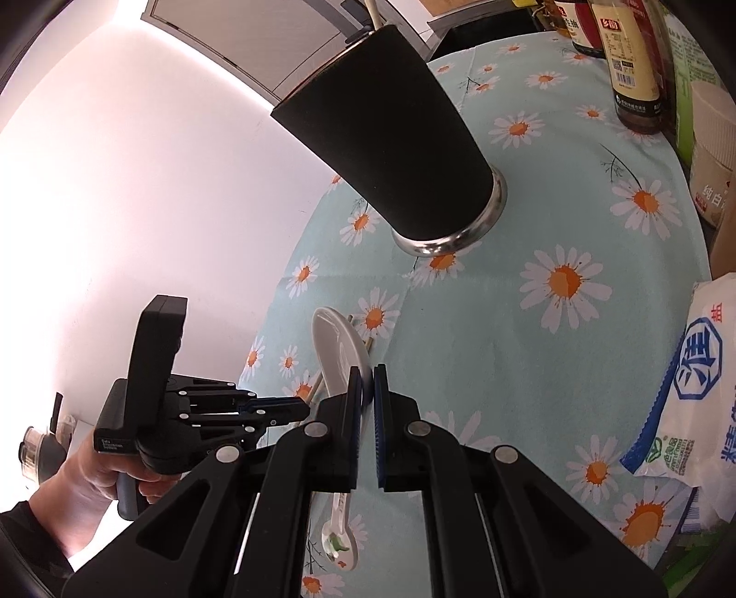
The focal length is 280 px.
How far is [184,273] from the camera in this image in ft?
3.91

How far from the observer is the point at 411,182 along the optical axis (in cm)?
17.5

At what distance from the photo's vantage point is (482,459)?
7.0 cm

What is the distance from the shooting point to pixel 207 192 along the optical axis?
47.18 inches

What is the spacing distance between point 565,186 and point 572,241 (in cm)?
5.6

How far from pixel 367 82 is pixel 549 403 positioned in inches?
7.99

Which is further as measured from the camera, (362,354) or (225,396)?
(225,396)

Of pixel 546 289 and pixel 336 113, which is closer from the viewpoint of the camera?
pixel 336 113

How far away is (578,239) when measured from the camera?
148 mm

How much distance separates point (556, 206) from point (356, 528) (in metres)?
0.28

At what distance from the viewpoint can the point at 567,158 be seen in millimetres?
171

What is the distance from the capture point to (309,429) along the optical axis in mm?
79

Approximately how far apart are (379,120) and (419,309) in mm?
139

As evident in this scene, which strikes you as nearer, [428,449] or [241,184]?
[428,449]

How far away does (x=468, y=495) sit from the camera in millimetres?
51

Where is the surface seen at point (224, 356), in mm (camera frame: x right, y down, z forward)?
(-776, 283, 1402)

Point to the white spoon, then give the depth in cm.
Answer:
[339,350], 14.2 cm

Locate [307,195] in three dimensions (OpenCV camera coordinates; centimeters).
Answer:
(-35.2, -66.6, 159.7)
